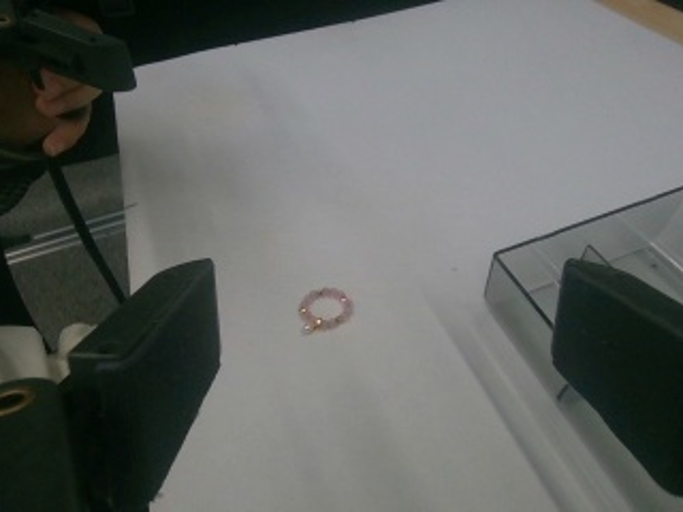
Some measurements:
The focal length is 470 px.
Estimate how far from the lens the surface at (133, 80) is.
203 millimeters

Estimate how far from the lens the surface at (22, 216) is.
1331 millimeters

Estimate how far from the lens the surface at (146, 122) is.
384 millimeters

